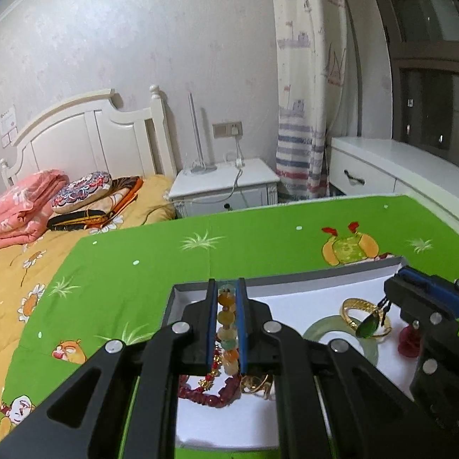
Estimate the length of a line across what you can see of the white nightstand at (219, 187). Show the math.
Real size ~ 52.4 cm
Endpoints: (168, 195), (279, 179)
Size in pixels = sqrt((279 - 168)**2 + (195 - 179)**2) = 112 px
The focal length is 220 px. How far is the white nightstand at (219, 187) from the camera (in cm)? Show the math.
Depth = focal length * real size / size in pixels = 220 * 52.4 / 112 = 102.9 cm
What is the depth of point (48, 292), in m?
0.28
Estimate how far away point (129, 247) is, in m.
0.37
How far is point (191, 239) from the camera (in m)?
0.36
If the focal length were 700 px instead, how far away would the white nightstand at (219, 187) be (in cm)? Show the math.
Depth = focal length * real size / size in pixels = 700 * 52.4 / 112 = 327.5 cm
